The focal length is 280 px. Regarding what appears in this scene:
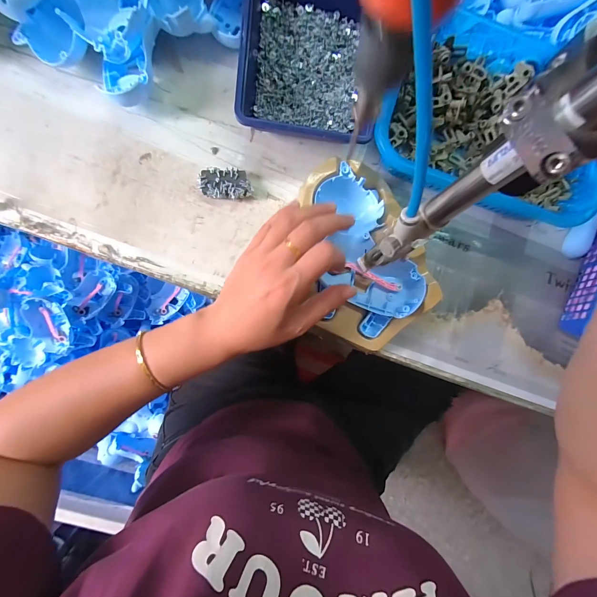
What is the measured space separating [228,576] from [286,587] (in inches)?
1.43

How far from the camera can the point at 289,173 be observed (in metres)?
0.34

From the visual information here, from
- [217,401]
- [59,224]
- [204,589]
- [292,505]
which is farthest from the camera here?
[217,401]

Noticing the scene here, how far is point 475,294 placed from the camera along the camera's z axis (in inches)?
13.97

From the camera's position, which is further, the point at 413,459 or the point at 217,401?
the point at 413,459

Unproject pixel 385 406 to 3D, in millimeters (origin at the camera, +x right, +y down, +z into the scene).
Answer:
(146, 182, 475)

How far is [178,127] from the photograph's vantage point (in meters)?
0.32

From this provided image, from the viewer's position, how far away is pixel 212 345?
232mm

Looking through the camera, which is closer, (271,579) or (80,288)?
(271,579)

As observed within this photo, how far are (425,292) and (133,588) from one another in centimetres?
30.6

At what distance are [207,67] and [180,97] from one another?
5.2 centimetres

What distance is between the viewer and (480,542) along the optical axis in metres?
1.01

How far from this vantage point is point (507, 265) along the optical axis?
35.4cm

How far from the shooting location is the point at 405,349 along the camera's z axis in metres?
0.34

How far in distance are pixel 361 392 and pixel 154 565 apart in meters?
0.39

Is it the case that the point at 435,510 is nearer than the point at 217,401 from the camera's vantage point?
No

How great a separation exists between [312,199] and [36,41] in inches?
13.20

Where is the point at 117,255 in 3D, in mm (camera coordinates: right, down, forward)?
(-201, -48, 306)

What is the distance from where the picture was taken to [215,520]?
0.17 m

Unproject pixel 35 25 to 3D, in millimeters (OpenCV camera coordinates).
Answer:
(-278, -288, 291)

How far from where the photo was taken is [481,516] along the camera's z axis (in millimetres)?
1031

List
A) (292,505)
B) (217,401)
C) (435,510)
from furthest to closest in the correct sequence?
1. (435,510)
2. (217,401)
3. (292,505)

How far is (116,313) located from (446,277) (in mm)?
670
